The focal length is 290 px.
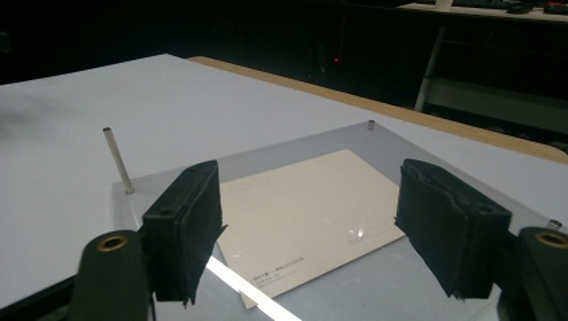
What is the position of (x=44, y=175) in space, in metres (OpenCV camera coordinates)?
(-0.244, 0.016, 0.296)

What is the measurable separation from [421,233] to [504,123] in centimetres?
183.3

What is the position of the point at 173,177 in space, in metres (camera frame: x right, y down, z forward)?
(-0.114, 0.018, 0.302)

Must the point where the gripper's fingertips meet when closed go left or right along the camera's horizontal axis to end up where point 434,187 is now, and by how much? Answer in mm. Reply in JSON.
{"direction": "right", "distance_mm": 33}

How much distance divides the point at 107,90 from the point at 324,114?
0.376 m

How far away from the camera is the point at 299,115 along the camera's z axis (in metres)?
0.440

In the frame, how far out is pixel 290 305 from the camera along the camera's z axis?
18.9 centimetres

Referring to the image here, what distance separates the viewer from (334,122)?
426 mm

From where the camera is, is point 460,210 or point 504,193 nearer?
point 460,210

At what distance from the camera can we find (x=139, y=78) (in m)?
0.564

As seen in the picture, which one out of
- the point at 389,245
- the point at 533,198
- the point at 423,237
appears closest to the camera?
the point at 423,237

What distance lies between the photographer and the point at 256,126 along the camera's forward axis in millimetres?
406

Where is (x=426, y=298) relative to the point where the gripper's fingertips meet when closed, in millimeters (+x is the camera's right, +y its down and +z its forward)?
(88, 88, 84)

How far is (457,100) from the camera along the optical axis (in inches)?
62.23

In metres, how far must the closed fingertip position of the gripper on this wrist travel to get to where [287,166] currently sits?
0.211

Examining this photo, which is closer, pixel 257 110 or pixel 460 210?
pixel 460 210

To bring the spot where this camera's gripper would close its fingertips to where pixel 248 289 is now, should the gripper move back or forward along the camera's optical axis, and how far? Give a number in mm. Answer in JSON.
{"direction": "forward", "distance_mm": 85}

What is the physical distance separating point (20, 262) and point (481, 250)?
11.11 inches

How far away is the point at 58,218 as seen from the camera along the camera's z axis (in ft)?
0.814

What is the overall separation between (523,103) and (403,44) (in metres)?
0.670

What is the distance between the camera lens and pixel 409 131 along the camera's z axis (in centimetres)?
40.9

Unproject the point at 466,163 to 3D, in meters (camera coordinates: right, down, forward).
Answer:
(0.215, 0.004, 0.340)

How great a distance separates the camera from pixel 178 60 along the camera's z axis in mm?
677

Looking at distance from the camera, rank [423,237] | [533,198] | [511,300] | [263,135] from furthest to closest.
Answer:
[263,135]
[533,198]
[423,237]
[511,300]

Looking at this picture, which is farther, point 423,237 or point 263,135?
point 263,135

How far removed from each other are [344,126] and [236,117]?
158 millimetres

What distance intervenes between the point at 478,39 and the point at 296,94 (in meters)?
1.498
